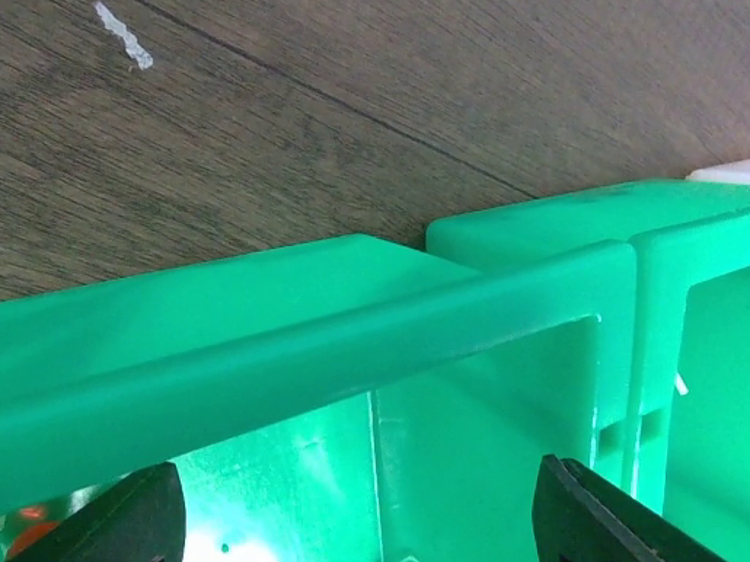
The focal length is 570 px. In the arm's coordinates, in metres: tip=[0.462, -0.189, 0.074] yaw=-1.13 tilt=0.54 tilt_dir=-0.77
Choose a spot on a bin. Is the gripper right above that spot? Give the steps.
Bin: at (721, 454)
Where the gripper would land: (242, 367)
Gap right in the picture ~ 0.162 m
Gap up in the picture ~ -0.054 m
Picture right, in the arm's axes = (cos(yaw), sin(yaw)) = (cos(-1.13), sin(-1.13)) = (0.427, -0.904)
Picture up, in the arm's axes = (-sin(yaw), cos(yaw)) = (0.904, 0.427)
Move = gap right * picture right + gap up * picture up = 0.162 * (0.427, -0.904) + (-0.054) * (0.904, 0.427) = (0.020, -0.170) m
Target = tip + move = (0.462, -0.189) + (0.020, -0.170) = (0.482, -0.359) m
Length of the move = sqrt(0.020**2 + (-0.170)**2) = 0.171 m
Lined up (within 0.02 m)? 0.171 >= 0.02, so no
